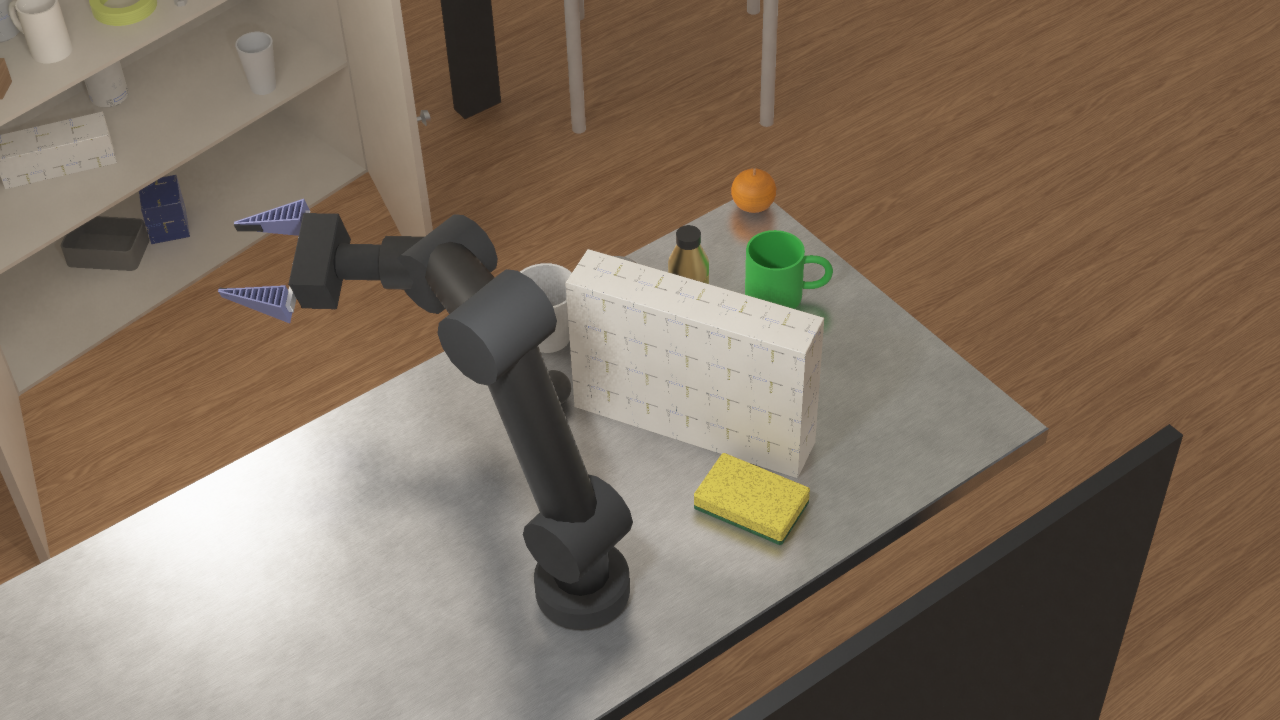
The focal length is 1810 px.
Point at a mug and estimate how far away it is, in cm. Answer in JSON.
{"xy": [780, 268], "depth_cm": 223.4}
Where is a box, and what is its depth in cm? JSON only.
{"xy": [694, 361], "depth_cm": 203.7}
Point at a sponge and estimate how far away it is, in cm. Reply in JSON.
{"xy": [751, 498], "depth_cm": 205.2}
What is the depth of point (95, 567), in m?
2.039
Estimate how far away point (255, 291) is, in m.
2.066
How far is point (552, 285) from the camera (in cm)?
225.0
